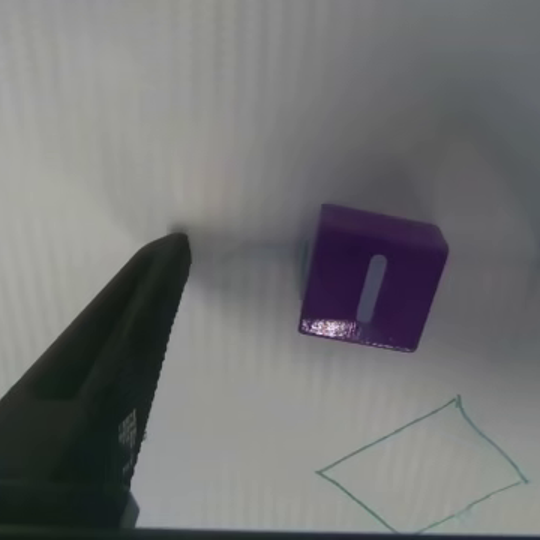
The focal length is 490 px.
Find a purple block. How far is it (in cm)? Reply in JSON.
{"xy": [380, 255], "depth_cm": 10.6}
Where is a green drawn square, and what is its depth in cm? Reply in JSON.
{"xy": [432, 470], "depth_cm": 15.5}
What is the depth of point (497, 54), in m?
0.102
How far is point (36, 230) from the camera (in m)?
0.123
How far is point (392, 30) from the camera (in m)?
0.101
